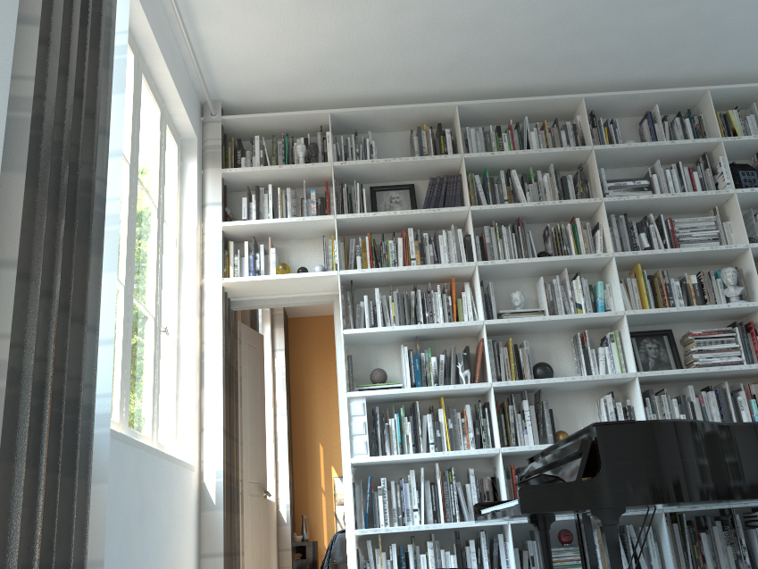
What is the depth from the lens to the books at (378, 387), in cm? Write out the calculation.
Opposite edges: (355, 388), (402, 385)
Physical size parallel to the image plane ~ 28.4 cm
Apparent size = sqrt((402 - 355)**2 + (388 - 385)**2) = 47 px
Focal length ~ 790 px
Distance = focal length * physical size / apparent size = 790 * 28.4 / 47 = 477.4 cm
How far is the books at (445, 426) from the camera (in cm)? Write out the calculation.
Opposite edges: (440, 397), (447, 451)
Physical size parallel to the image plane ~ 31.5 cm
Apparent size = sqrt((447 - 440)**2 + (451 - 397)**2) = 54 px
Distance = focal length * physical size / apparent size = 790 * 31.5 / 54 = 460.8 cm
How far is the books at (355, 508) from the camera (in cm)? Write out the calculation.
Opposite edges: (354, 481), (357, 529)
Physical size parallel to the image plane ~ 26.9 cm
Apparent size = sqrt((357 - 354)**2 + (529 - 481)**2) = 48 px
Distance = focal length * physical size / apparent size = 790 * 26.9 / 48 = 442.7 cm
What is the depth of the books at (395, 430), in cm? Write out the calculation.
Opposite edges: (393, 412), (396, 455)
Physical size parallel to the image plane ~ 25.2 cm
Apparent size = sqrt((396 - 393)**2 + (455 - 412)**2) = 43 px
Distance = focal length * physical size / apparent size = 790 * 25.2 / 43 = 463.0 cm
